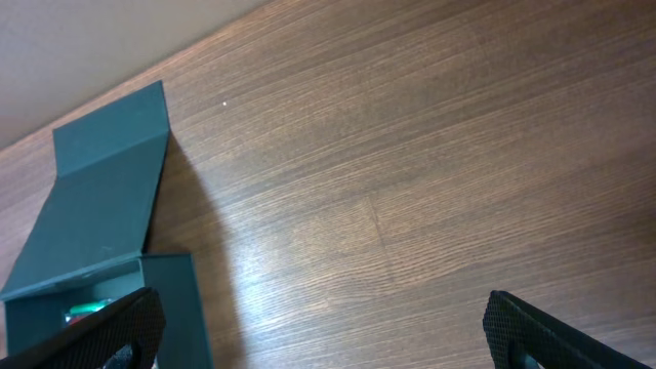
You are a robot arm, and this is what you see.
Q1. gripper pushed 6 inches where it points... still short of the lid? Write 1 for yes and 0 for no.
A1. 1

